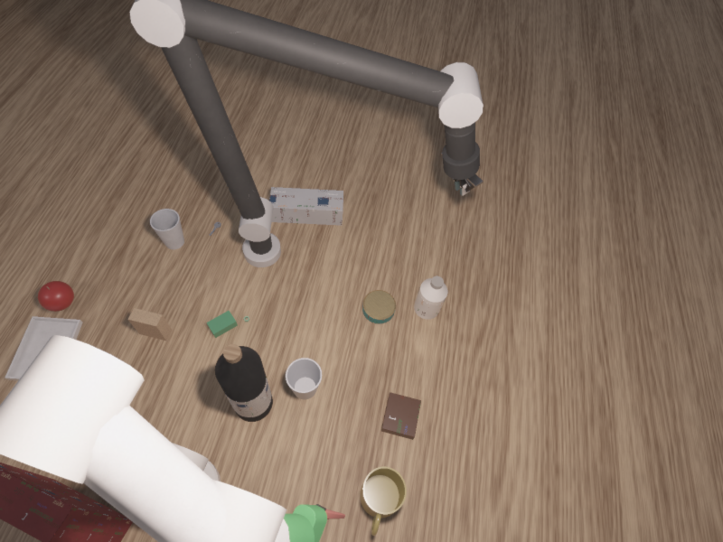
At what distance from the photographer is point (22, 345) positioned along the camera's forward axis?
1.121 meters

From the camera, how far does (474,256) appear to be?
4.466 feet

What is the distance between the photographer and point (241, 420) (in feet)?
3.542

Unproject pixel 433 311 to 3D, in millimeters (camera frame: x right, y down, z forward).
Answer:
(181, 101, 1206)

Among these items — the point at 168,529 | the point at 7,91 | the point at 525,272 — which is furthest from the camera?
the point at 7,91

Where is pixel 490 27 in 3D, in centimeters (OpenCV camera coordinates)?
(52.9, -100.1, 196.4)

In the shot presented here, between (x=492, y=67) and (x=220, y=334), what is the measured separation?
4.649 ft

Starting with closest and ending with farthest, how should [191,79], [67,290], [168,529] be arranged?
[168,529], [191,79], [67,290]

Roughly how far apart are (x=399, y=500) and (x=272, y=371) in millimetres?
406

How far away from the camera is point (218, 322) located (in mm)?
1174

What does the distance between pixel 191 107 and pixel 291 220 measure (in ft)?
1.740

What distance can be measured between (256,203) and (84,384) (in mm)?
747

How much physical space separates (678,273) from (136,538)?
1.521 meters

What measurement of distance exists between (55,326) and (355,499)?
2.699ft

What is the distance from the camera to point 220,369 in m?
0.876

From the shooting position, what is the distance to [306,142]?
154.9 centimetres

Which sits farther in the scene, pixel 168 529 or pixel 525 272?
pixel 525 272

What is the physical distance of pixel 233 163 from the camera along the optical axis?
98.8 centimetres

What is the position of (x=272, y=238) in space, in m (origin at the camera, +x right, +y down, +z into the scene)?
(-0.242, -0.087, 1.301)

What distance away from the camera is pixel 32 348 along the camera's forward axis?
3.703 ft

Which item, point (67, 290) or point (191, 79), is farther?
point (67, 290)

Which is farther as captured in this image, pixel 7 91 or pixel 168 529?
pixel 7 91

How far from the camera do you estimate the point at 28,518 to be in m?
0.716
